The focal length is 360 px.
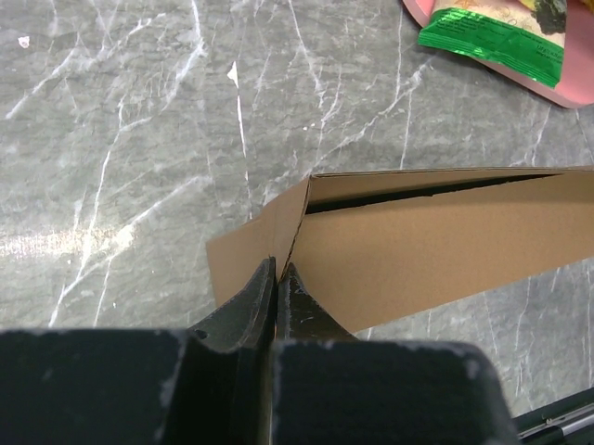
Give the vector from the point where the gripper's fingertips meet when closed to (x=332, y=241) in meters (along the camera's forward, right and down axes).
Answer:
(0.030, 0.024, -0.009)

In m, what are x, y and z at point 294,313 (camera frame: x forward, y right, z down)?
(0.089, 0.000, 0.022)

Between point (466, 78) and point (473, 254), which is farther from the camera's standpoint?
point (466, 78)

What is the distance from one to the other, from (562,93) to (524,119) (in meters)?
0.063

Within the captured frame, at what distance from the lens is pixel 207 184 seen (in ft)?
1.122

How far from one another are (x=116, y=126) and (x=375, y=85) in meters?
0.285

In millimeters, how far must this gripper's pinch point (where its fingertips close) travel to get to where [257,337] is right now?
76

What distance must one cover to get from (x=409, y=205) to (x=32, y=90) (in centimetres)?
31.7

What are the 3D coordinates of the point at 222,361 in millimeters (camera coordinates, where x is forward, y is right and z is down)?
(45, -9, 17)

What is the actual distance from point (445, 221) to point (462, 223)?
0.012 m

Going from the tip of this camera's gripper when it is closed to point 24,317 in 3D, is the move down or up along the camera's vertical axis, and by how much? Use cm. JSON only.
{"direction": "down", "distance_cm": 5.4}

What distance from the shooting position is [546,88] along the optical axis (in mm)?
502

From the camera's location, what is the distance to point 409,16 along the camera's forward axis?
46.0 centimetres

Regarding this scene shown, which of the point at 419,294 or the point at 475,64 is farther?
the point at 475,64

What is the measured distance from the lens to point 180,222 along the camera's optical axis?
1.079 ft

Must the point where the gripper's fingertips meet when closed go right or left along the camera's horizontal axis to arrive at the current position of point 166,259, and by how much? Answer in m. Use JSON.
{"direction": "left", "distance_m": 0.108}

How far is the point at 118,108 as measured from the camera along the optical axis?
1.056 ft

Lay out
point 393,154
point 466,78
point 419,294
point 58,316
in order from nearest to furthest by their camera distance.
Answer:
point 419,294 < point 58,316 < point 393,154 < point 466,78

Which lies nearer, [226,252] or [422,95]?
[226,252]

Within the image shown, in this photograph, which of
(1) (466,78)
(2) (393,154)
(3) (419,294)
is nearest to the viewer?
(3) (419,294)

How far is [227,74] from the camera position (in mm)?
363

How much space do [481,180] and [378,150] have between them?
0.201m

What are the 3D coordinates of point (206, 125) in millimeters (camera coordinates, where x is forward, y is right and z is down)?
(349, -86, -96)

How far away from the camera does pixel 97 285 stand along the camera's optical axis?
0.299 metres

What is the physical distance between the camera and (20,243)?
0.931 ft

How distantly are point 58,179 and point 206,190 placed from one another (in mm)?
121

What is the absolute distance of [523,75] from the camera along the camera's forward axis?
1.589 ft
